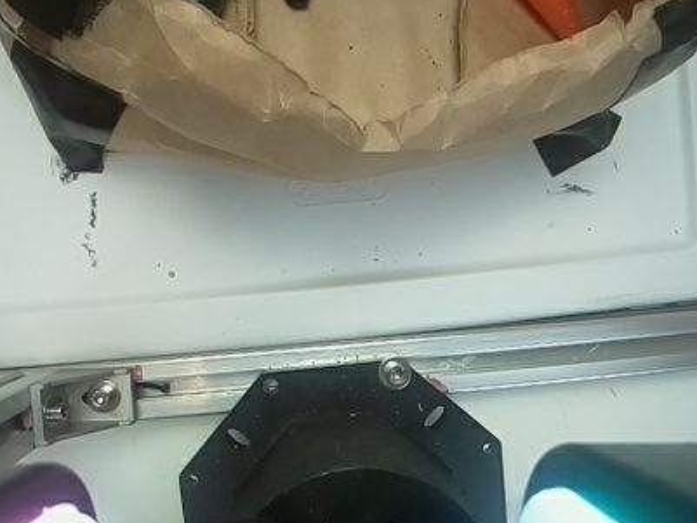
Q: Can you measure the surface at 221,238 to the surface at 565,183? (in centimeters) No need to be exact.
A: Around 18 centimeters.
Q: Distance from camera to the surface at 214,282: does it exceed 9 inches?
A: Yes.
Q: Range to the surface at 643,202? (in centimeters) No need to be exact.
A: Around 31 centimeters.
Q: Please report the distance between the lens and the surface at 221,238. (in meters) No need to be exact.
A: Around 0.30 meters.
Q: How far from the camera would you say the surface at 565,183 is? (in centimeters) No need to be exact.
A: Around 30 centimeters.
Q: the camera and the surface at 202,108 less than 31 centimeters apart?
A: Yes.
